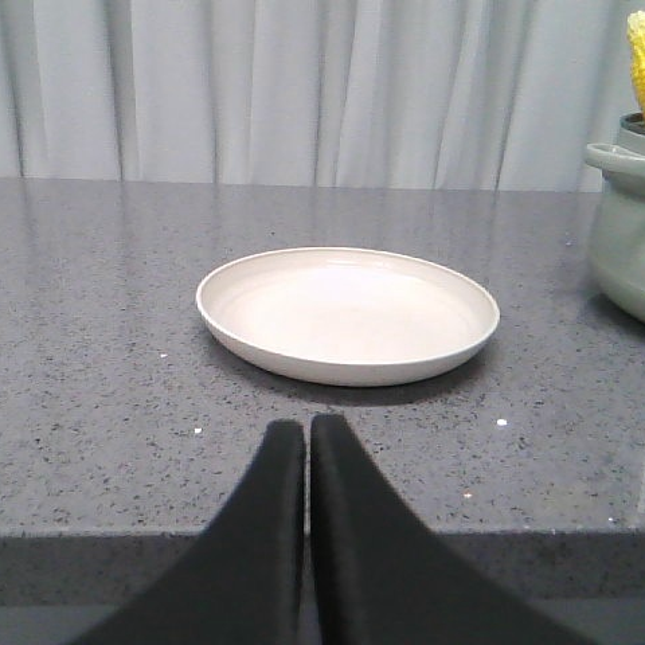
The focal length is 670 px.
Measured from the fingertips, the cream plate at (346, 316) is 34.7cm away.
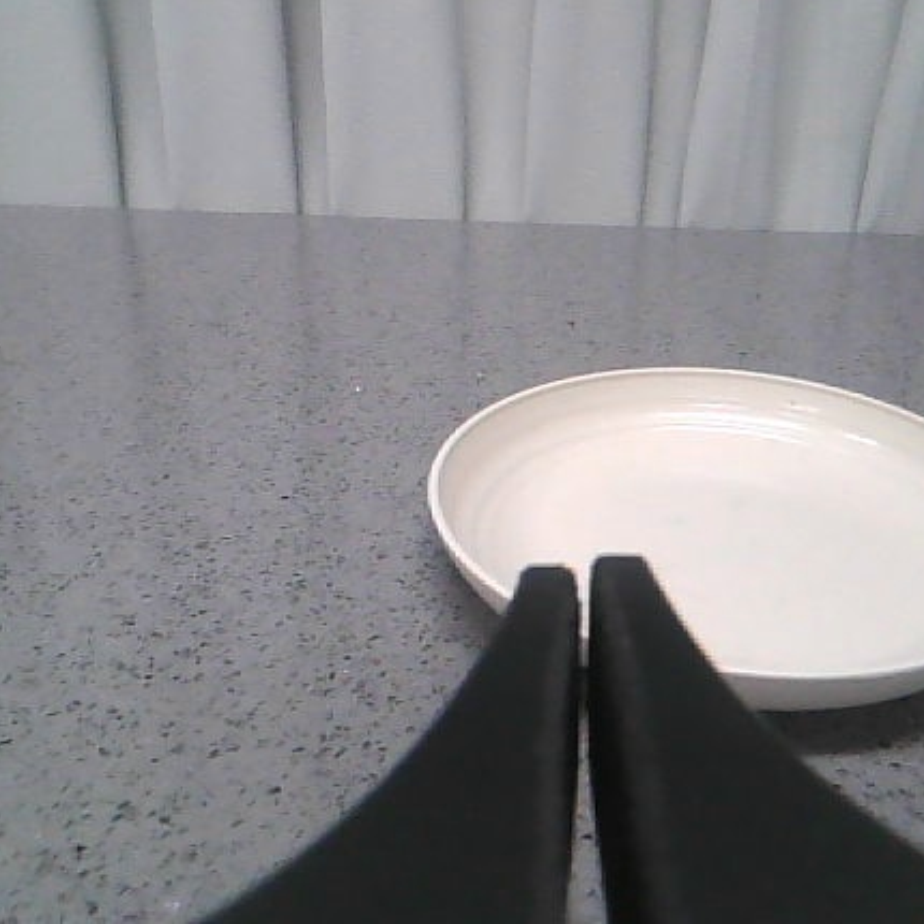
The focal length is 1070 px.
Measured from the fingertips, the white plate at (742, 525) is 25.6cm away.
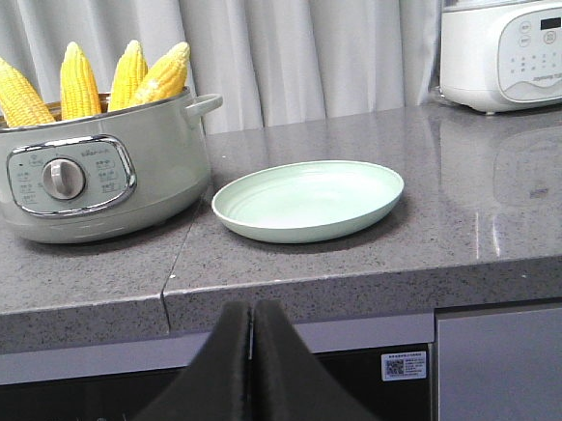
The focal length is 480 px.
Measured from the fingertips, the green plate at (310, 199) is 42.2cm away.
